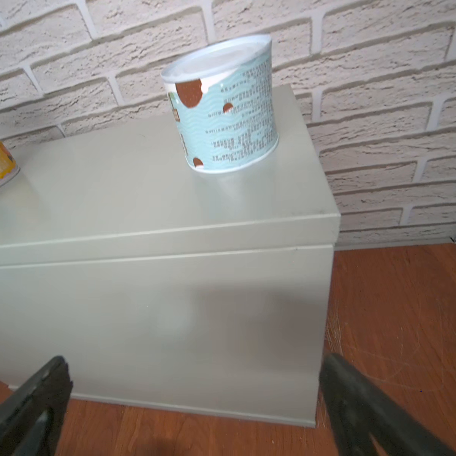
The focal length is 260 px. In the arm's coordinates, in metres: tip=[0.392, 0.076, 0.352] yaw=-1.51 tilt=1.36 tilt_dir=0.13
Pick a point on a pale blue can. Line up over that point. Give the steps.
Pale blue can: pixel (224, 106)
Going straight down, the gripper lands at: (191, 369)
Offset right in the picture ~ 0.033 m
Offset up in the picture ~ 0.120 m
Picture right, in the arm's axes = (cos(yaw), sin(yaw)) = (cos(-1.51), sin(-1.51)) = (0.061, -0.998)
Picture up, in the arm's axes = (-sin(yaw), cos(yaw)) = (0.998, 0.061)
Move = offset right * picture right + offset up * picture up = 0.033 * (0.061, -0.998) + 0.120 * (0.998, 0.061) = (0.122, -0.026) m
Target = tip + move = (0.392, 0.076) + (0.122, -0.026) = (0.514, 0.050) m
Distance to move = sqrt(0.122**2 + (-0.026)**2) = 0.125 m
Lined up before the move (within 0.02 m)? 0.125 >= 0.02, so no
